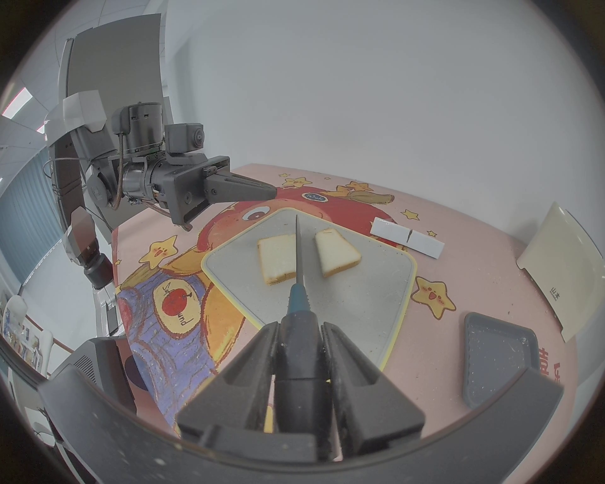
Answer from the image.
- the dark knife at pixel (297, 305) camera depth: 8 cm
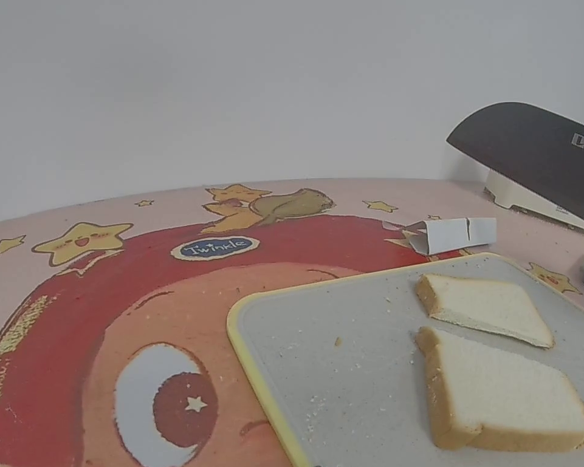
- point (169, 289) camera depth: 18 cm
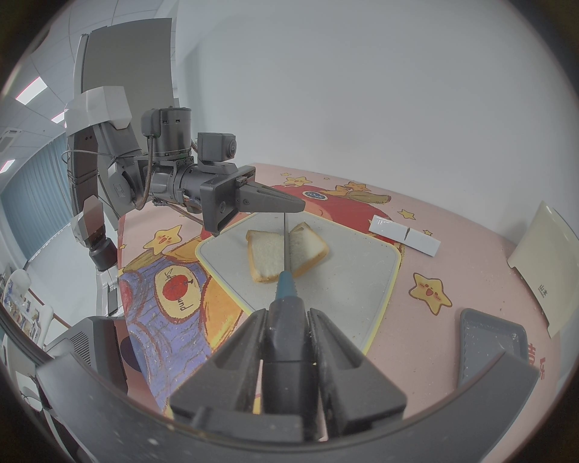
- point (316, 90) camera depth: 38 cm
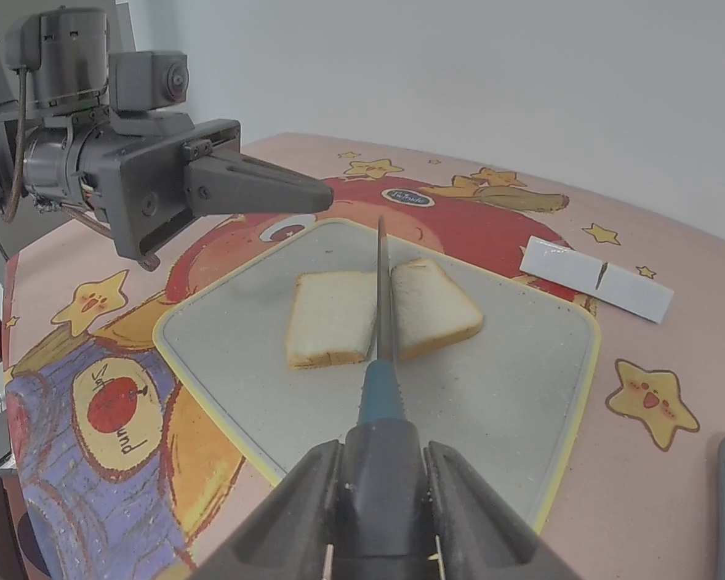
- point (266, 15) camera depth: 52 cm
